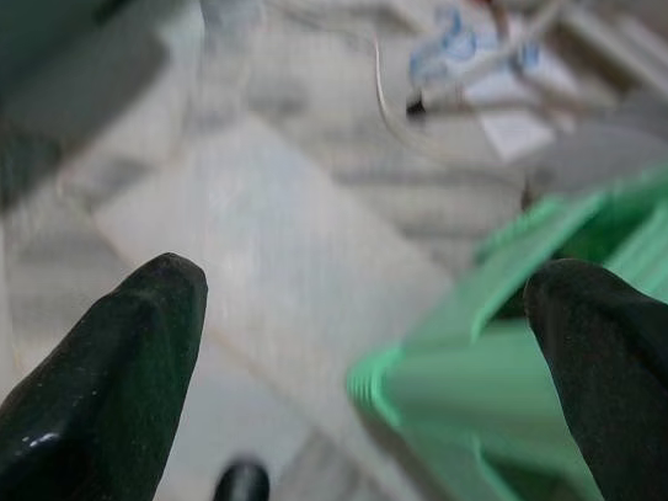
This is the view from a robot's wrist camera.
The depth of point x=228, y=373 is 67.7 cm.
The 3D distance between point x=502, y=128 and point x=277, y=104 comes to 37.8 cm.
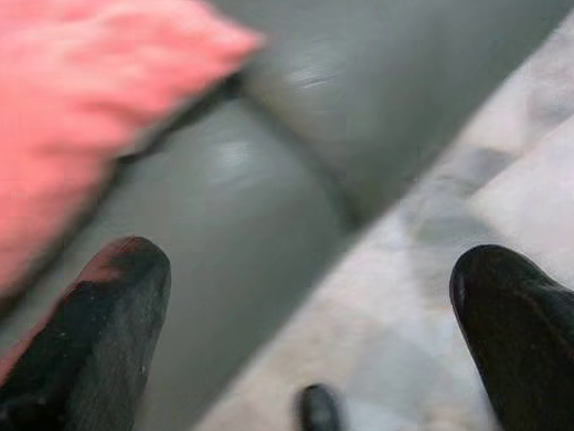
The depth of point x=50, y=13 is 19.6 cm.
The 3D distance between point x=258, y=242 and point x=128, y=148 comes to 9.4 cm.
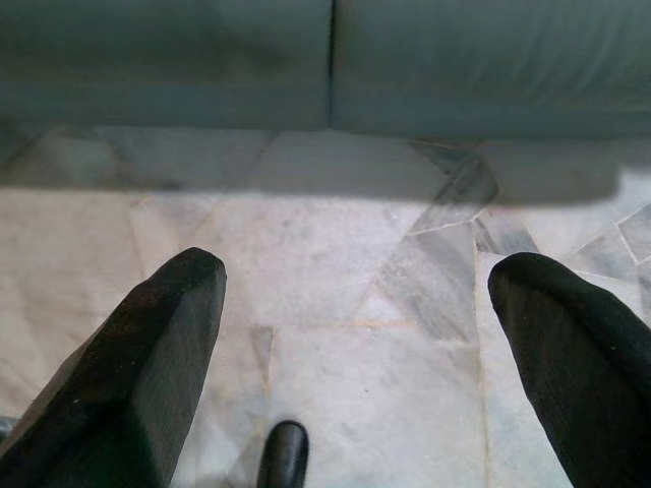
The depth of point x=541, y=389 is 8.3 cm.
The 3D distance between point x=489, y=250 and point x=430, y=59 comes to 42.9 cm.
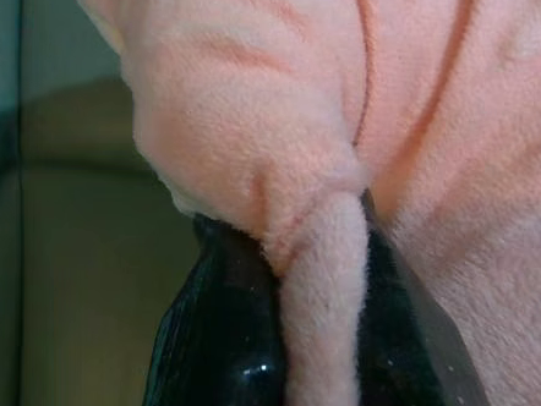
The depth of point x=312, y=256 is 6.3 cm.
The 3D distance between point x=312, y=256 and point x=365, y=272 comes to 0.7 cm.
